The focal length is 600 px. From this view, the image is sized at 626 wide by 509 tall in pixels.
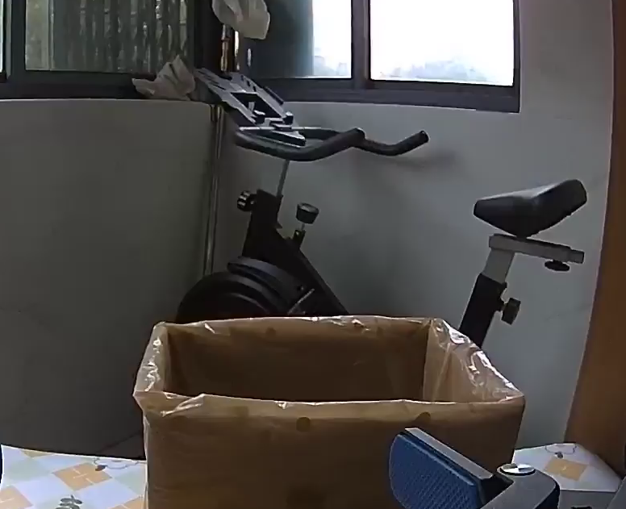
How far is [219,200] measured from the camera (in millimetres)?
1830

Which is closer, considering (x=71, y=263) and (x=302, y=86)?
(x=71, y=263)

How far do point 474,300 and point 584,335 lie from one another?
0.357m

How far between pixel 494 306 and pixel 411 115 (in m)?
0.563

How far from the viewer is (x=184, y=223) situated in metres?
1.737

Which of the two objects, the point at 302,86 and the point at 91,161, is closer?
the point at 91,161

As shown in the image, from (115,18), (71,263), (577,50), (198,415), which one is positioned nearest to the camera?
(198,415)

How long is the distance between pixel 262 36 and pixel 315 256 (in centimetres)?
68.2

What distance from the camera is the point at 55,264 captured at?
1.359 meters

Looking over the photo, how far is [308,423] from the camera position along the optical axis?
41.0cm

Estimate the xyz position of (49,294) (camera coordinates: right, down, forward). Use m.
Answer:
(-0.629, 0.092, 1.353)

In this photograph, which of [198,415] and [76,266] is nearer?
[198,415]

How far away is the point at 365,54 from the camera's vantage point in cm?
169.9

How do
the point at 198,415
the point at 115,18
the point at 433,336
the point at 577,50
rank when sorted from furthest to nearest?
the point at 115,18 > the point at 577,50 > the point at 433,336 > the point at 198,415

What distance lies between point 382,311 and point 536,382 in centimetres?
46.1

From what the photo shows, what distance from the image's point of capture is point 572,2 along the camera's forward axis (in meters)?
1.252

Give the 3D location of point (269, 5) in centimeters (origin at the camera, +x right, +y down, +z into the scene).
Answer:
(-11.7, -80.8, 184.6)

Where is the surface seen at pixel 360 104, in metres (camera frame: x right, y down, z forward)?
(0.136, -0.399, 1.586)

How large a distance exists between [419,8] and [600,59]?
56.7 cm

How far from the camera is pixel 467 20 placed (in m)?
1.533

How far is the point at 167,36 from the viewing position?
6.038ft

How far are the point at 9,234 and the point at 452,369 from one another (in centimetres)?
107.2

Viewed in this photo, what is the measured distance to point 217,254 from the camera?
185.1 cm
